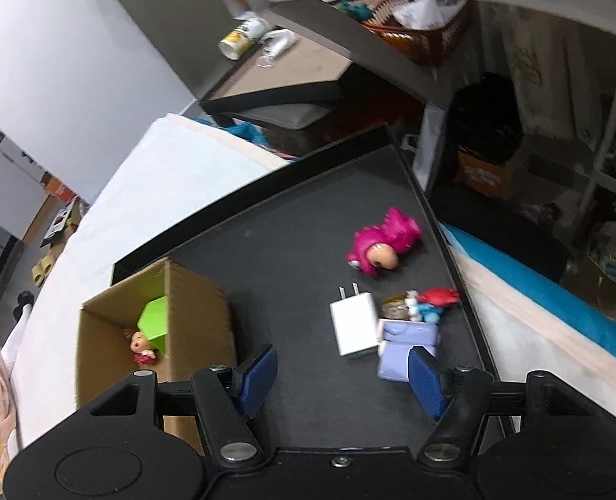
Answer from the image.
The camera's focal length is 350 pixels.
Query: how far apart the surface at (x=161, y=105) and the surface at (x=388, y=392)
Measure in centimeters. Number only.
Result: 161.8
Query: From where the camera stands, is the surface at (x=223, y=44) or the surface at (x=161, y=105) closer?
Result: surface at (x=223, y=44)
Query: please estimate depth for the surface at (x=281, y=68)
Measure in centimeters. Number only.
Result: 59.4
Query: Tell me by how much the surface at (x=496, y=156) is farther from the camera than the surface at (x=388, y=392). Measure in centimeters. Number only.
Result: 30.2
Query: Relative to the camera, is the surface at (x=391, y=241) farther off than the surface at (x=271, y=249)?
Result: no
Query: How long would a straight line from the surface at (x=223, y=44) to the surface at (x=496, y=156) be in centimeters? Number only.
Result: 62.0
